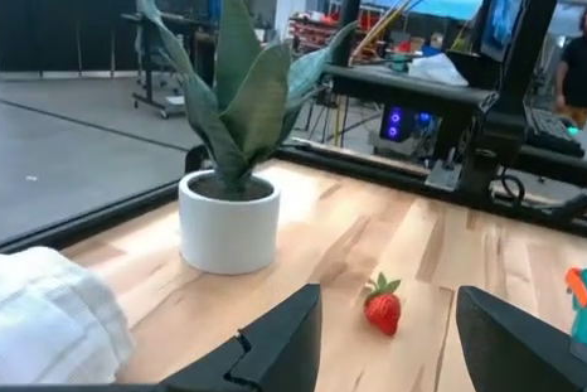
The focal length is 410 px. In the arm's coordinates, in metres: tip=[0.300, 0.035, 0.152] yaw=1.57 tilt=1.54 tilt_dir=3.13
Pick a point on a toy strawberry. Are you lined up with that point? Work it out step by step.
Toy strawberry: pixel (383, 304)
Spot straight below the gripper: below the picture
Offset right in the picture: about 0.045 m
Offset up in the picture: about 0.241 m
Picture right, in the arm's axes = (cos(yaw), sin(yaw)) = (cos(1.57), sin(1.57)) = (0.001, 1.000)
Picture up, in the arm's axes = (-sin(yaw), cos(yaw)) = (-1.000, 0.001)
Move = offset right * picture right + offset up * picture up = 0.045 * (0.001, 1.000) + 0.241 * (-1.000, 0.001) = (-0.241, 0.045) m
Goal = tip + move = (0.300, 0.035) + (-0.241, 0.045) = (0.059, 0.080) m
Distance to move = sqrt((-0.241)^2 + 0.045^2) = 0.245 m
Lined up (within 0.02 m)? 0.245 >= 0.02, so no
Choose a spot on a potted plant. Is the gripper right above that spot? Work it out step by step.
Potted plant: pixel (231, 139)
Spot straight below the gripper: below the picture
Offset right in the picture: about -0.123 m
Offset up in the picture: about 0.292 m
Picture right, in the arm's axes = (cos(yaw), sin(yaw)) = (cos(1.57), sin(1.57)) = (0.001, 1.000)
Picture up, in the arm's axes = (-sin(yaw), cos(yaw)) = (-1.000, 0.001)
Move = offset right * picture right + offset up * picture up = -0.123 * (0.001, 1.000) + 0.292 * (-1.000, 0.001) = (-0.292, -0.123) m
Goal = tip + move = (0.300, 0.035) + (-0.292, -0.123) = (0.008, -0.088) m
Distance to move = sqrt((-0.292)^2 + (-0.123)^2) = 0.317 m
Lined up (within 0.02 m)? 0.317 >= 0.02, so no
